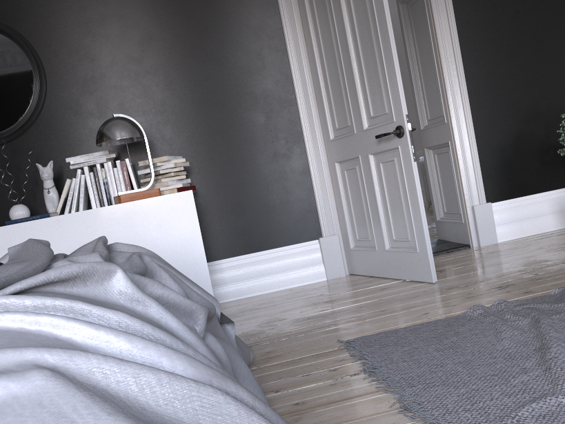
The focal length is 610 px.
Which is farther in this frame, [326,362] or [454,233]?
[454,233]

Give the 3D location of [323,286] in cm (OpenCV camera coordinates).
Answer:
(31, 56, 458)

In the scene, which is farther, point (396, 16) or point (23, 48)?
point (396, 16)

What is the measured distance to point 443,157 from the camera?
537 cm

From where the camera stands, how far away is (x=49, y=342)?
1031mm

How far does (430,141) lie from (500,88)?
2.42 ft

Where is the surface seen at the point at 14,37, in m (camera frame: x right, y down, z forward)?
(-1.93, -1.25, 4.42)

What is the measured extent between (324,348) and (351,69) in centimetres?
216

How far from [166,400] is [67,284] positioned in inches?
25.5

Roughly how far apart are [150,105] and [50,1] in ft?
3.39

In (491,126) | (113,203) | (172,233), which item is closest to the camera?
(172,233)

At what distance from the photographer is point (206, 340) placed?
76.7 inches

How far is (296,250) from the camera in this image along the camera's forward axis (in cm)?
479

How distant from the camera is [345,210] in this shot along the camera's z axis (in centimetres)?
475

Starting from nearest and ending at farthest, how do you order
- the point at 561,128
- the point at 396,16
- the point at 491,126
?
the point at 561,128 → the point at 491,126 → the point at 396,16

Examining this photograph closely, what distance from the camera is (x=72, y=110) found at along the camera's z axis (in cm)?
454

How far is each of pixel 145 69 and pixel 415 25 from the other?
7.90ft

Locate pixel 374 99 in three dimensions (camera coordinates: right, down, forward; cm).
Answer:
(62, -75, 415)

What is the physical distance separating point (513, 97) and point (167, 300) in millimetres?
4138

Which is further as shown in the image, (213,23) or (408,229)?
(213,23)

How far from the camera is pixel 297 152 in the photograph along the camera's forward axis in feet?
15.8

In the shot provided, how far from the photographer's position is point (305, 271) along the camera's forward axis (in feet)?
15.7

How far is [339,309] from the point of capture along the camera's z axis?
12.2ft
